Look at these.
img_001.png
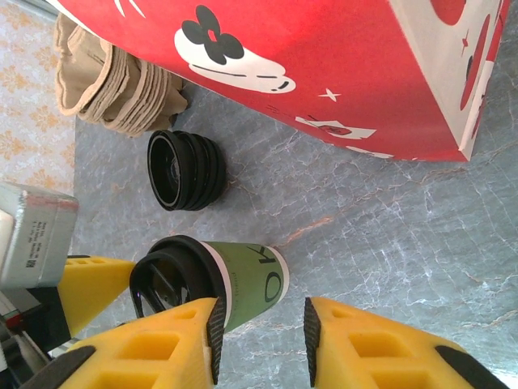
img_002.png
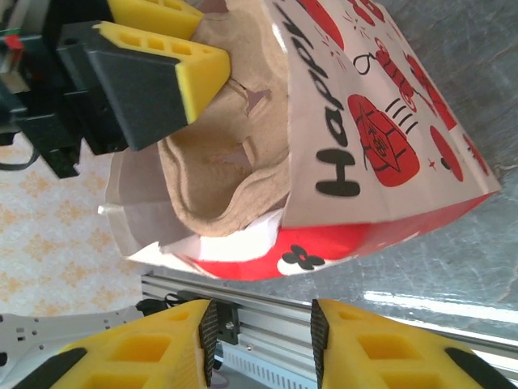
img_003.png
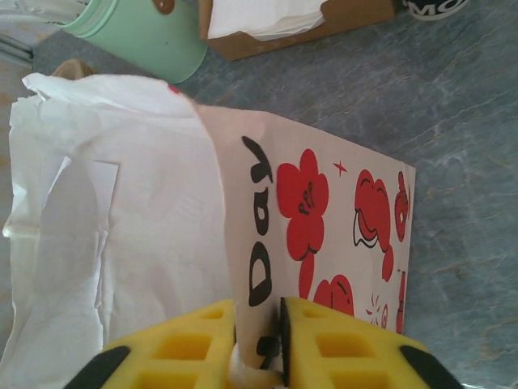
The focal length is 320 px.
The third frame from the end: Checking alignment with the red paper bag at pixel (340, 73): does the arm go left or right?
Right!
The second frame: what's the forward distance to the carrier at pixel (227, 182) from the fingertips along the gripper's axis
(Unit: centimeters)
About 9.8 cm along the axis.
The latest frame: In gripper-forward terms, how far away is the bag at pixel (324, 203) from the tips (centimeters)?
About 4.2 cm, forward only.
